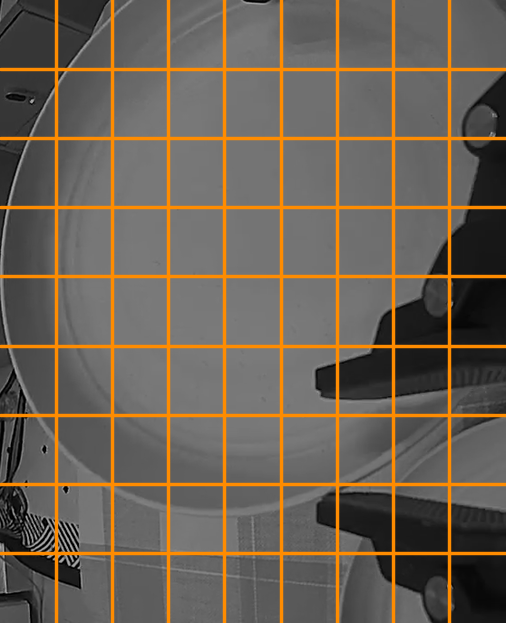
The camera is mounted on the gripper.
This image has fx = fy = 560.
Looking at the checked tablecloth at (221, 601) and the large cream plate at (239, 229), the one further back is the checked tablecloth.
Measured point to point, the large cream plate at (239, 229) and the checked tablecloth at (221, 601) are 25.6 centimeters apart.
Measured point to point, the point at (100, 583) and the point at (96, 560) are 2.0 centimeters apart.
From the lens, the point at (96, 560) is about 41.6 centimeters away.
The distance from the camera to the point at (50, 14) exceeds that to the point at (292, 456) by 59.8 centimeters.
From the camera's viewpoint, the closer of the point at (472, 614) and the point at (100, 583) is the point at (472, 614).
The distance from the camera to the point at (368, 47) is 16.6 centimeters.
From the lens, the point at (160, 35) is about 20.2 centimeters away.
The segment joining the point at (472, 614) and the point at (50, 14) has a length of 91.7 centimeters.
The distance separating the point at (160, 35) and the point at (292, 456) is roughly 16.7 centimeters.
